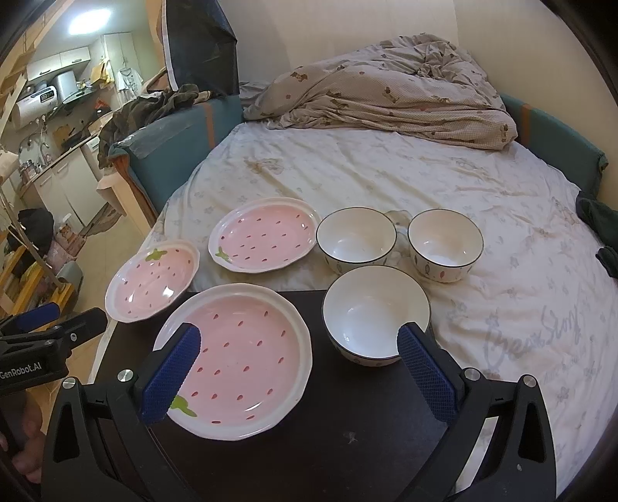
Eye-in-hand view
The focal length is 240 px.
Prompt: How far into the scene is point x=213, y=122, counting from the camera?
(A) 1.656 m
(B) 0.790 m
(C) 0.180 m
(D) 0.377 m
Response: (B)

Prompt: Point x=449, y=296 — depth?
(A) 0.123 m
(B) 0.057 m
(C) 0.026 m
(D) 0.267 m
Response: (D)

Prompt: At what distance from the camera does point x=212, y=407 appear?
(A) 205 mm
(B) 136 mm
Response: (A)

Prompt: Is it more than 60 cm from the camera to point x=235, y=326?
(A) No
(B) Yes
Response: (A)

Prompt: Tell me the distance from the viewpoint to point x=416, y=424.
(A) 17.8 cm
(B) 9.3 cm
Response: (A)

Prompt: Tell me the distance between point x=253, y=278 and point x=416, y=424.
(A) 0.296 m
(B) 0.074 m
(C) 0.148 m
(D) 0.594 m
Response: (A)

